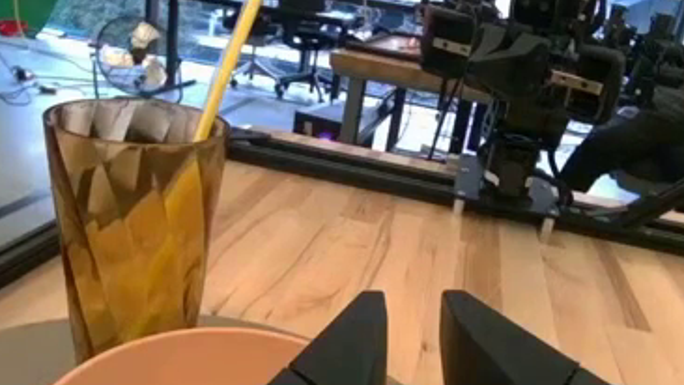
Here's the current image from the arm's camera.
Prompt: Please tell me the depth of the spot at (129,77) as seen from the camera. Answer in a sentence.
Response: The spot at (129,77) lies at roughly 442.7 centimetres from the camera.

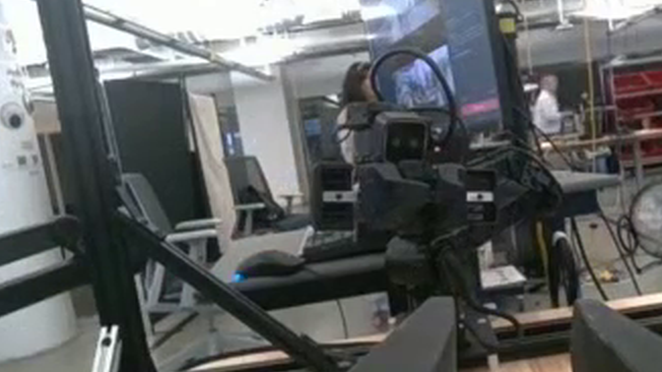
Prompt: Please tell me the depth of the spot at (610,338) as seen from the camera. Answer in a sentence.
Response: The spot at (610,338) lies at roughly 8.2 centimetres from the camera.

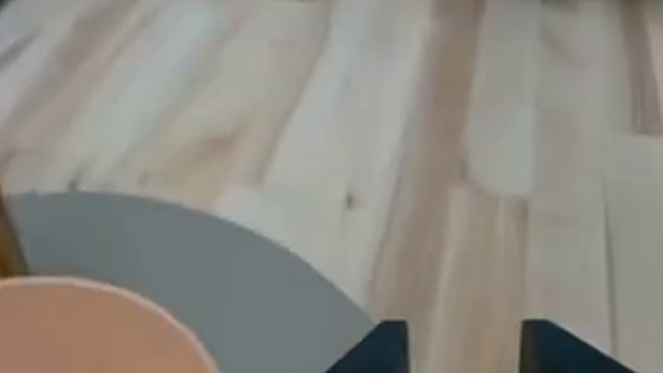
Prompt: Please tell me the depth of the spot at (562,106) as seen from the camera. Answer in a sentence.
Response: The spot at (562,106) lies at roughly 49.6 centimetres from the camera.

